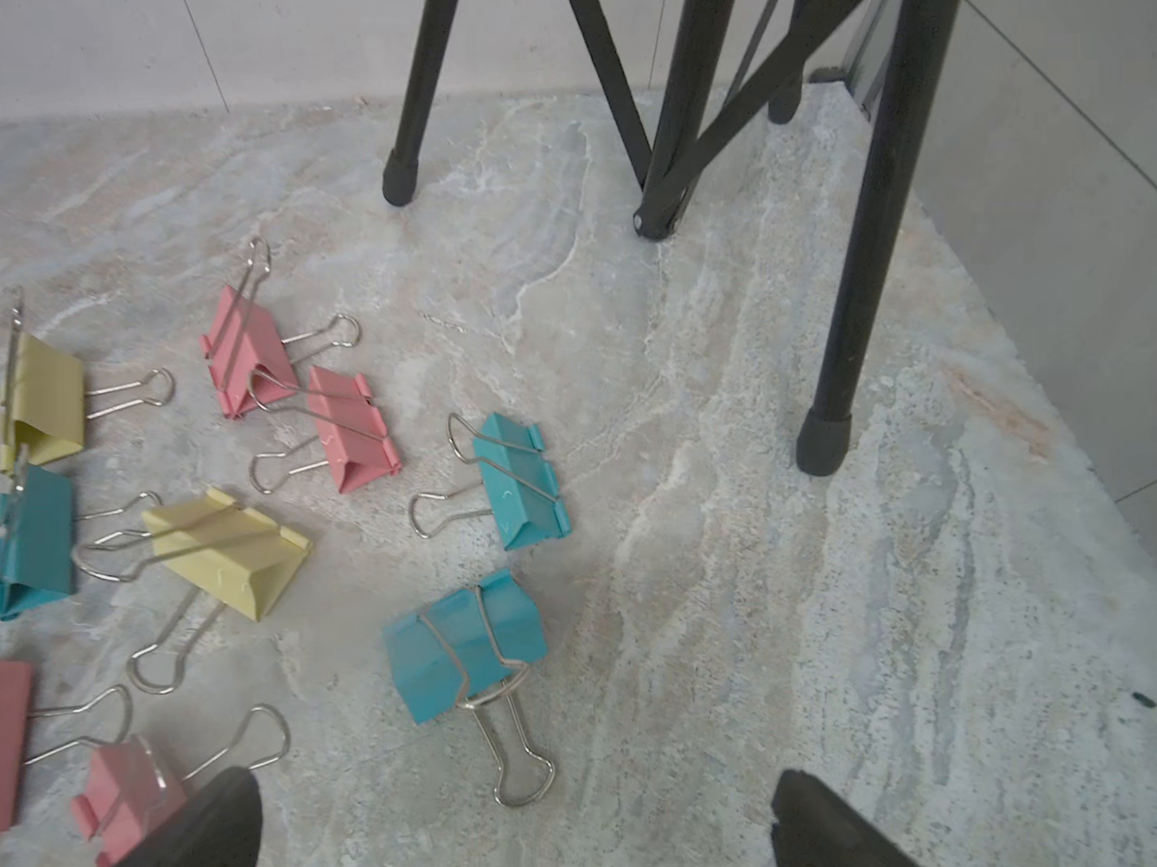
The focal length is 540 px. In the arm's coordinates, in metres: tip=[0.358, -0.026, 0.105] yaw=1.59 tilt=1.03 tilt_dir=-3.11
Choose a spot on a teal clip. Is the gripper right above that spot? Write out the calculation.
Teal clip: pixel (465, 644)
Where the gripper would land: (522, 820)
Gap right in the picture ≈ -0.019 m
Gap up in the picture ≈ 0.044 m
Picture right, in the arm's axes = (cos(yaw), sin(yaw)) = (cos(1.59), sin(1.59)) = (-0.019, 1.000)
Picture up, in the arm's axes = (-sin(yaw), cos(yaw)) = (-1.000, -0.019)
Move = gap right × picture right + gap up × picture up = -0.019 × (-0.019, 1.000) + 0.044 × (-1.000, -0.019) = (-0.044, -0.020) m
Goal = tip + move = (0.358, -0.026) + (-0.044, -0.020) = (0.314, -0.046) m
Length of the move = √((-0.044)² + (-0.020)²) = 0.048 m
Lined up (within 0.02 m)? 0.048 ≥ 0.02, so no
